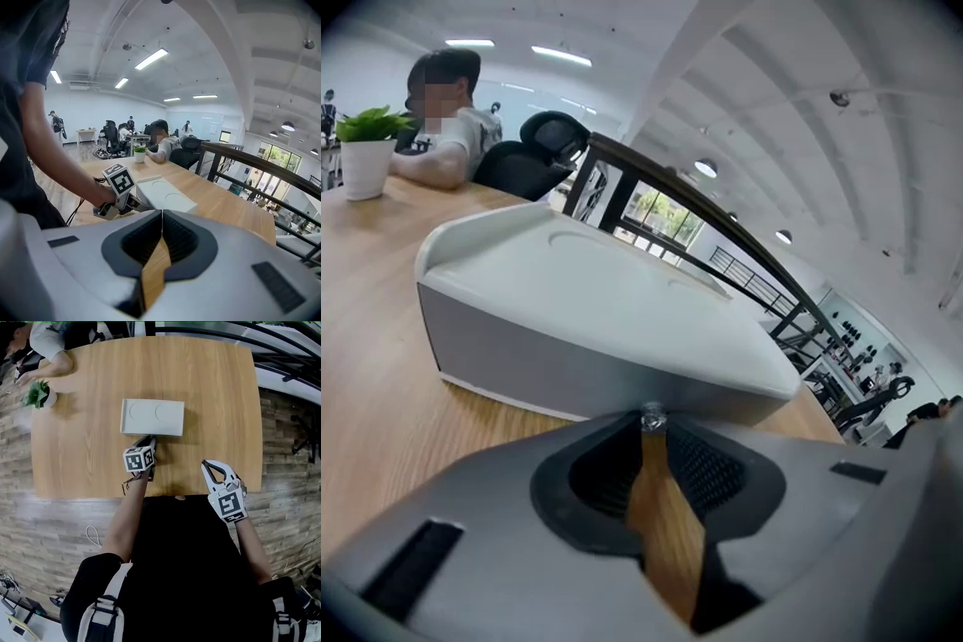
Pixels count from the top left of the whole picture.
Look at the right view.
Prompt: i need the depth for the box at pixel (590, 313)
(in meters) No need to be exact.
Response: Depth: 0.09 m.

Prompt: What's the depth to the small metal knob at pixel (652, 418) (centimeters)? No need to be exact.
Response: Depth: 10 cm.

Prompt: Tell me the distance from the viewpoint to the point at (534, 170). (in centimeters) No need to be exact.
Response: Depth: 53 cm.

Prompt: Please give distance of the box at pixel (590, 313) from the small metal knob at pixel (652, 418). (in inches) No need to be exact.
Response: Straight line: 3 in.

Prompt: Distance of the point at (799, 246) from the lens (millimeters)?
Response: It's roughly 4828 mm from the lens.

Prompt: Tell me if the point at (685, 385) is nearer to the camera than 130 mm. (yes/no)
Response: yes

